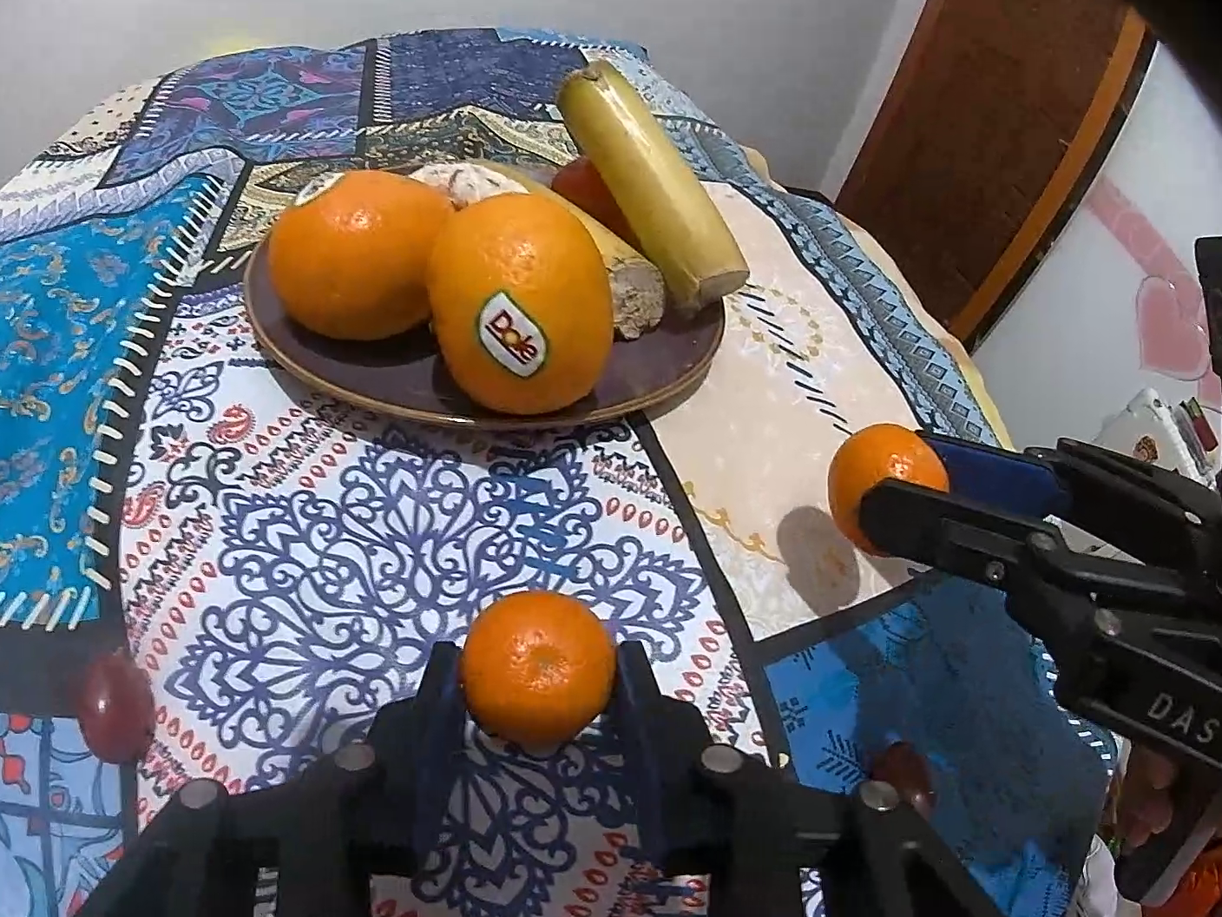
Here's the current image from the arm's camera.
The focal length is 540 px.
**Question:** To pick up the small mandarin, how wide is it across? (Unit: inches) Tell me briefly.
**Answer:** Looks like 1.3 inches.

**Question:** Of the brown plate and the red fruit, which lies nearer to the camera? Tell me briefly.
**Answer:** The brown plate.

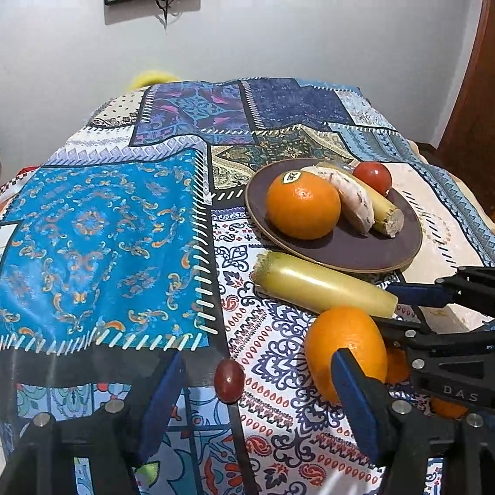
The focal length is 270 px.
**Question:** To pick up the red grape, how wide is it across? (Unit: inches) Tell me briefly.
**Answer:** Looks like 0.8 inches.

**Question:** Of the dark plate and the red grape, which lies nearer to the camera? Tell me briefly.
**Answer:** The red grape.

